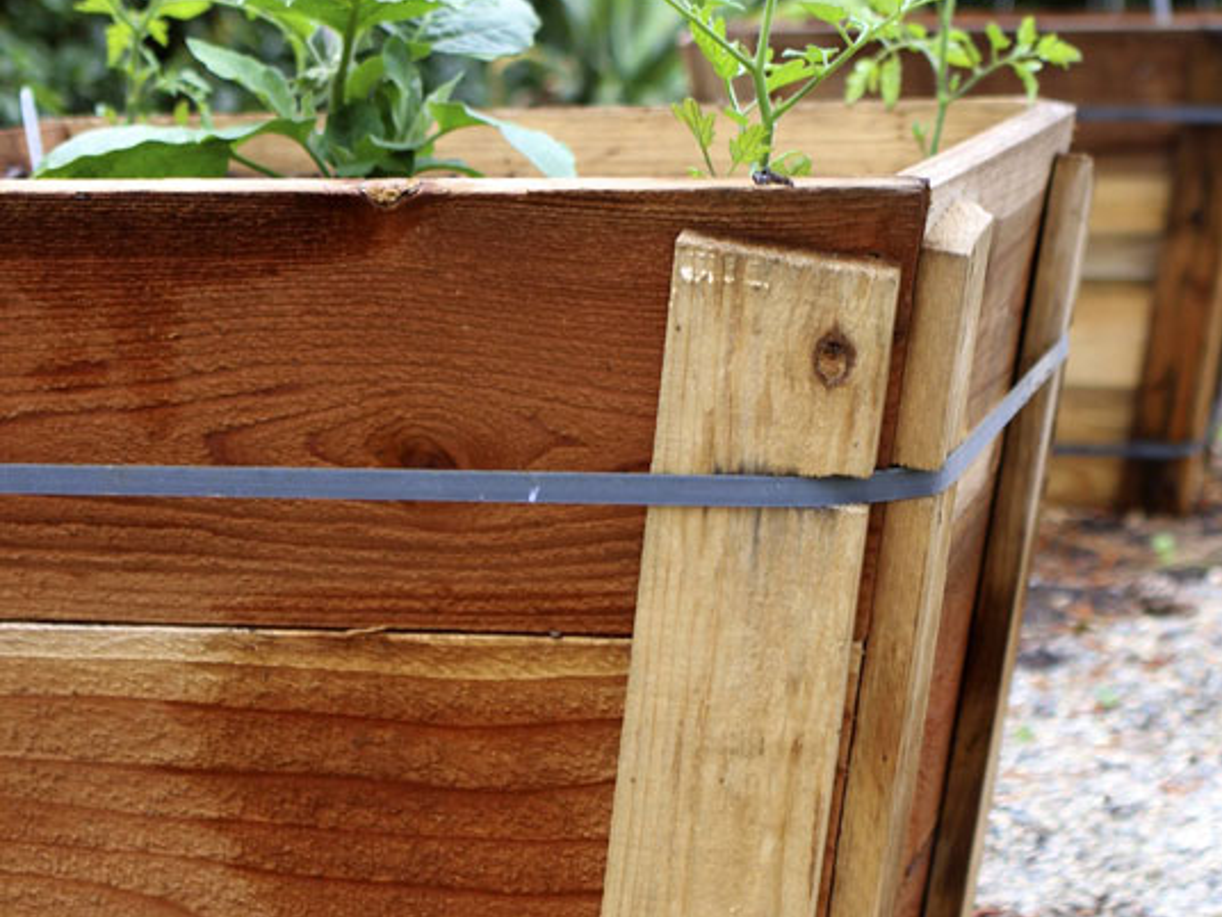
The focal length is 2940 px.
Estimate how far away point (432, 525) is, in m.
1.27
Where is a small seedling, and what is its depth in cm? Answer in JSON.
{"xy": [842, 21], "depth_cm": 136.7}
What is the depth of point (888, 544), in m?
1.27
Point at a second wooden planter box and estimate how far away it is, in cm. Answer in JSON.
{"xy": [1154, 236], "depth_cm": 284.0}
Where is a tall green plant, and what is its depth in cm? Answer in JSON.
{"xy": [324, 42], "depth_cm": 155.8}
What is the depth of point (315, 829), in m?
1.31
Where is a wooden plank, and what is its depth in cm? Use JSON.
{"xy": [992, 646], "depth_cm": 155.8}
